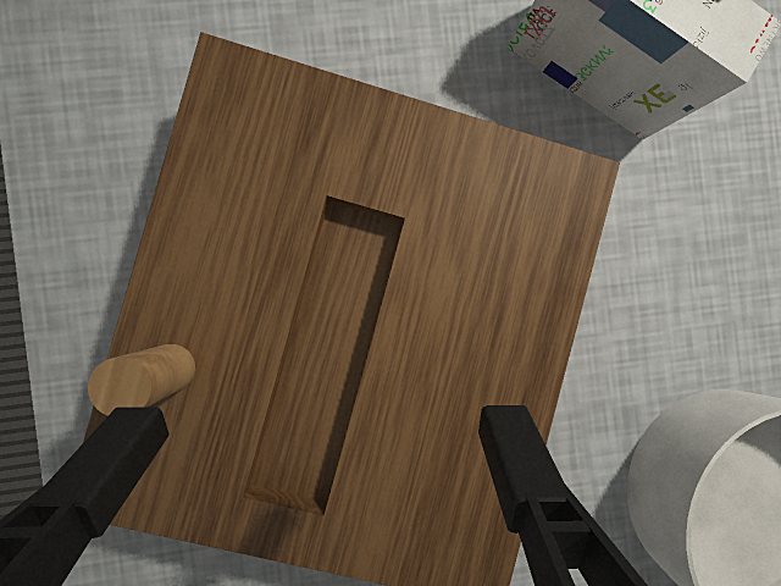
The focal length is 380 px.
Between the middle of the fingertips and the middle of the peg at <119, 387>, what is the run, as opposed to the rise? Approx. 2.9 inches.
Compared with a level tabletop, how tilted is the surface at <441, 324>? Approx. 0°.
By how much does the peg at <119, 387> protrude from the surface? Approx. 1.4 inches.
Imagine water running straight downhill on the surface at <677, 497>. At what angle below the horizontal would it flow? Approx. 89°.
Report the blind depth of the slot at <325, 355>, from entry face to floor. Approx. 0.5 inches.
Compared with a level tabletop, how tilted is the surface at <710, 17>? Approx. 0°.
